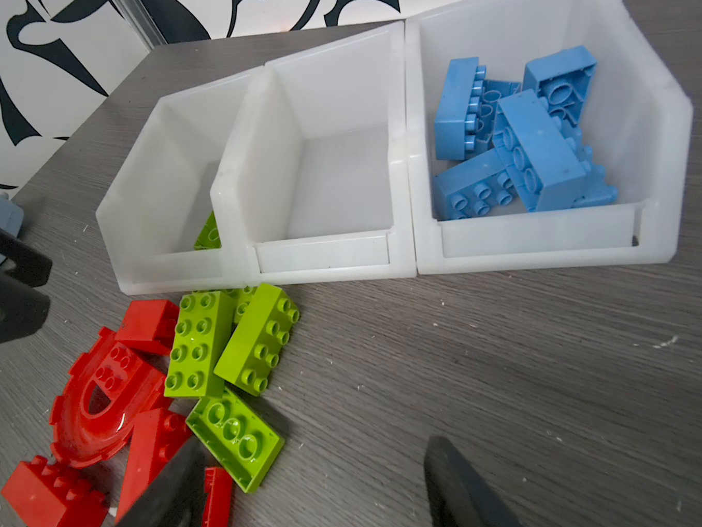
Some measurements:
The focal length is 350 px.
If this photo were flipped left-to-right, on which side would the blue brick near (558, 75) appear, left or right? left
Placing a thin print of this photo face up on a lightbox and looking down, which side would the blue brick near (558, 75) appear on: right or left? right
Gust hitting the lime green lego near (237, 437) on its outward-facing side: would it move right or left in the photo? right
If this photo were turned upside down, which would then appear lower in it: the blue brick near (558, 75) or the lime brick near (202, 331)? the blue brick
